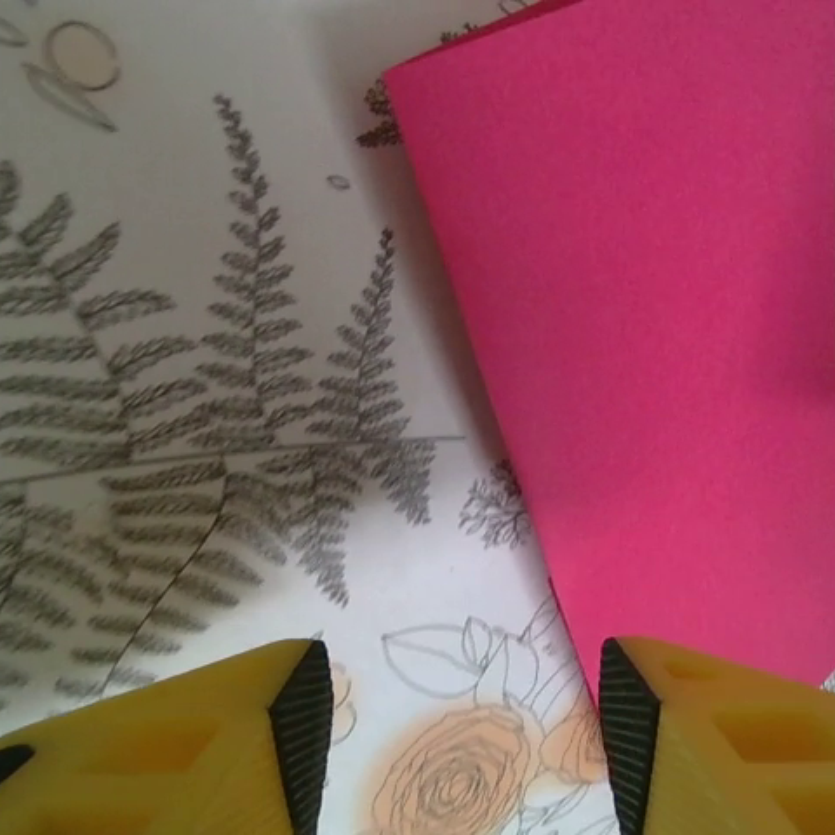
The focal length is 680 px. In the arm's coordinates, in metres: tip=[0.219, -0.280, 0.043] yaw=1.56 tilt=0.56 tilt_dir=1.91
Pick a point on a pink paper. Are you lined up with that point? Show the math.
Pink paper: pixel (623, 157)
Where the gripper would land: (379, 579)
Error right in the image ≈ 0.043 m
Error up in the image ≈ 0.069 m
Image right, in the arm's axes = (cos(yaw), sin(yaw)) = (cos(1.56), sin(1.56)) = (0.011, 1.000)
Image up, in the arm's axes = (-sin(yaw), cos(yaw)) = (-1.000, 0.011)
Move = error right · image right + error up · image up = 0.043 · (0.011, 1.000) + 0.069 · (-1.000, 0.011) = (-0.069, 0.044) m
New position = tip + move = (0.219, -0.280) + (-0.069, 0.044) = (0.150, -0.236) m
Distance to move = √((-0.069)² + 0.044²) = 0.082 m
Lined up (within 0.02 m)? 0.082 ≥ 0.02, so no
